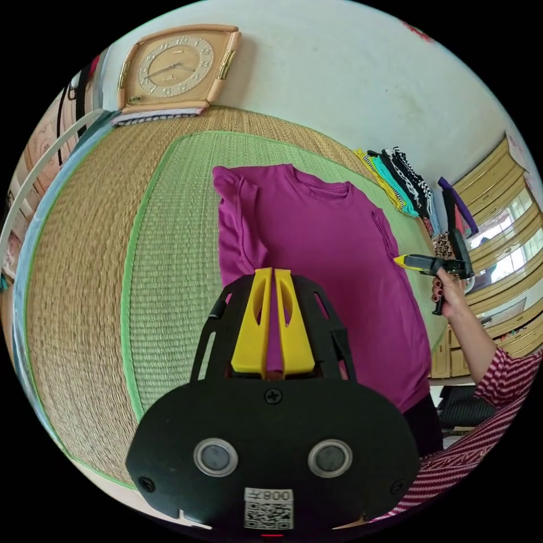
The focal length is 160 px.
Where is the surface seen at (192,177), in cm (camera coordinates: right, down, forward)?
(-19.4, -23.5, 30.1)

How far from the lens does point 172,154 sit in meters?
0.303

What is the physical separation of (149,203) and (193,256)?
16.6cm

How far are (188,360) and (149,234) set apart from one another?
225 mm

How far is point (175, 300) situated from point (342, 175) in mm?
760

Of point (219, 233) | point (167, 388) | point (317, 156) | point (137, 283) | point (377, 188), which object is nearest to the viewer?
point (167, 388)

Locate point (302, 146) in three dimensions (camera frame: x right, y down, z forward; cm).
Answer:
(12.7, -58.0, 55.8)

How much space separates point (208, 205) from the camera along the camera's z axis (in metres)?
0.294

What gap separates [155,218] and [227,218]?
14.5cm

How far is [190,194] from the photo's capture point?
28.7 centimetres

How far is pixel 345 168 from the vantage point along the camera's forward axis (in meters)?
0.638

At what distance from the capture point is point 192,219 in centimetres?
27.0

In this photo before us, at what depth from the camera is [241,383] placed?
0.169 feet

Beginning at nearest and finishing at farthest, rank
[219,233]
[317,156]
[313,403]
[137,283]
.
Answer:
[313,403] → [137,283] → [219,233] → [317,156]

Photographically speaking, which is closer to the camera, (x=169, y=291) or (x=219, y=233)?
(x=169, y=291)

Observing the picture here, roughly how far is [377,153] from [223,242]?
47.13 inches

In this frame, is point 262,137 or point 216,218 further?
point 262,137

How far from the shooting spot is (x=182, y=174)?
29.5 centimetres

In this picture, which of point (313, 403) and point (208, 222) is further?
point (208, 222)

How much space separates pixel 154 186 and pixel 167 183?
0.032 m

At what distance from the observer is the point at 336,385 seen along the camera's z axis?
0.050 metres

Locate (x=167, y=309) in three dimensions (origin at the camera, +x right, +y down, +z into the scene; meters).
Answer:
(-0.162, 0.049, 0.205)

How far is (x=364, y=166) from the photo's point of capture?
0.804 m
